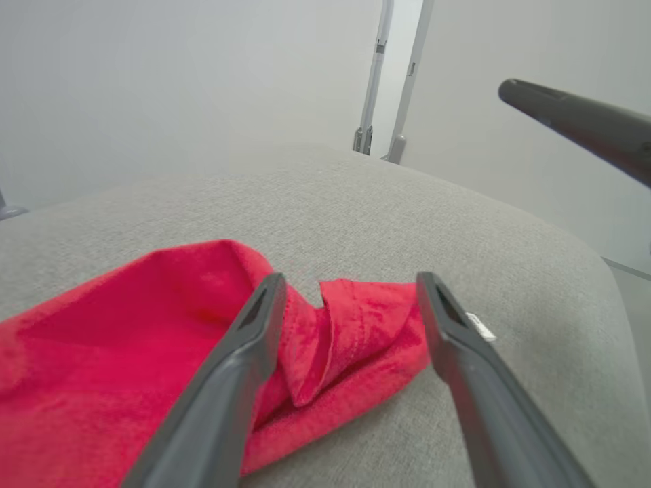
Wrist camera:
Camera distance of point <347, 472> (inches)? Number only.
5.5
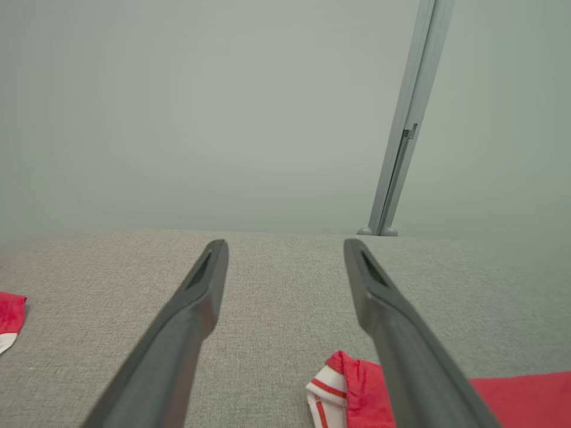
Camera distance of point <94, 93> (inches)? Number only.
23.2
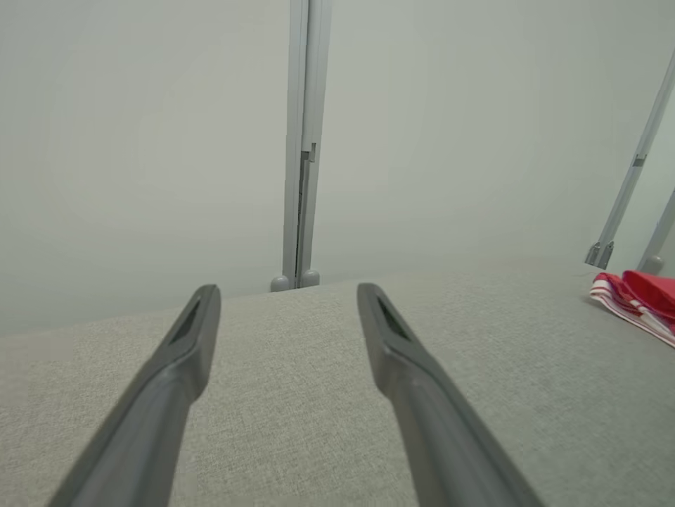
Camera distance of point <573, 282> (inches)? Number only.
19.8
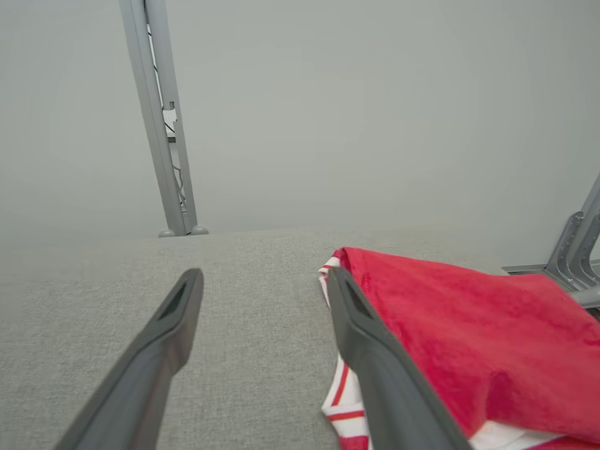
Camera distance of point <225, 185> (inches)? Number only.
26.5
